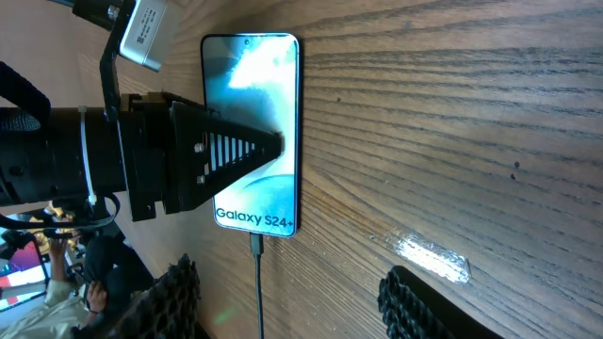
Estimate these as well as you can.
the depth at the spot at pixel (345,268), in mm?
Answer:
Estimated at 231 mm.
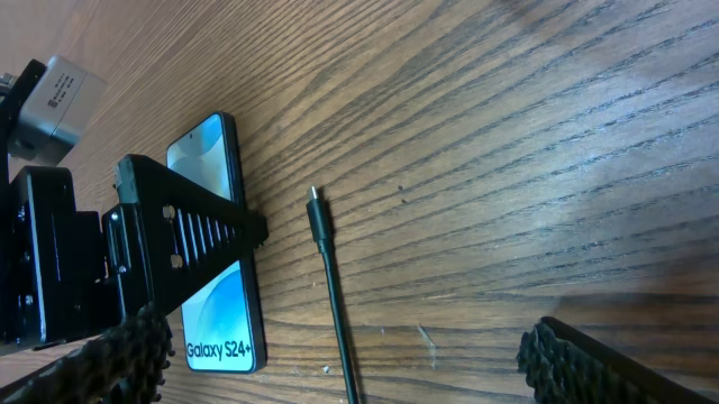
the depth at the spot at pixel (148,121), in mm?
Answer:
Estimated at 304 mm.
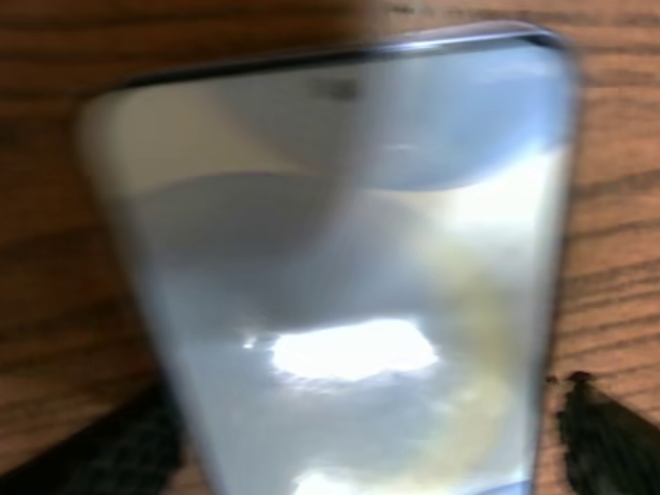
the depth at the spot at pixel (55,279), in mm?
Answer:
Estimated at 84 mm.
